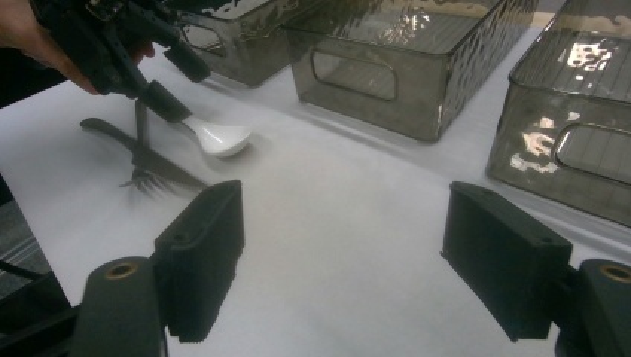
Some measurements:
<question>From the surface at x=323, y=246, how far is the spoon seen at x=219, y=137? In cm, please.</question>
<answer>About 14.6 centimetres</answer>
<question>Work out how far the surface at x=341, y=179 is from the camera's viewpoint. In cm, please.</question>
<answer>About 25.0 centimetres</answer>
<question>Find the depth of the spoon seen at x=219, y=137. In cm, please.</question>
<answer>About 29.1 centimetres</answer>
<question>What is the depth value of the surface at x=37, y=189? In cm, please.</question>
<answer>About 29.7 centimetres</answer>
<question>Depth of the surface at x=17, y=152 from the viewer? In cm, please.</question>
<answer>About 34.5 centimetres</answer>
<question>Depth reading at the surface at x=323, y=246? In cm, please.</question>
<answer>About 21.1 centimetres</answer>
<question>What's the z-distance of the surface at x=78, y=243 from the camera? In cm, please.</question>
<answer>About 24.4 centimetres</answer>
